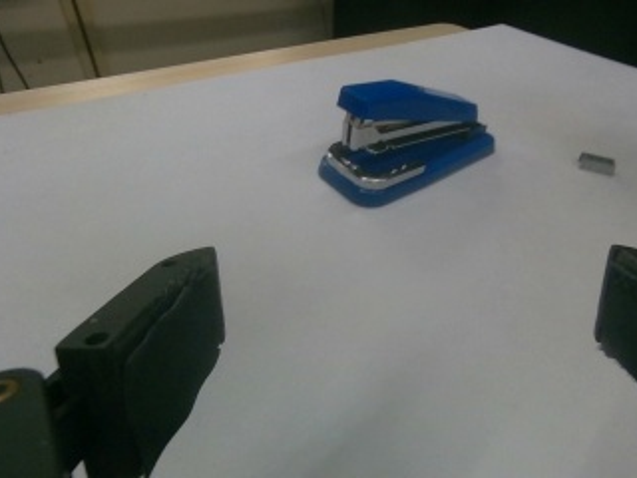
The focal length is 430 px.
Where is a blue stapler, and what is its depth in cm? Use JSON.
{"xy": [415, 134], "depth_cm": 28.2}
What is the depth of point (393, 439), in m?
0.16
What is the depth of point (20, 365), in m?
0.17
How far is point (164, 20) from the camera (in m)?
1.33
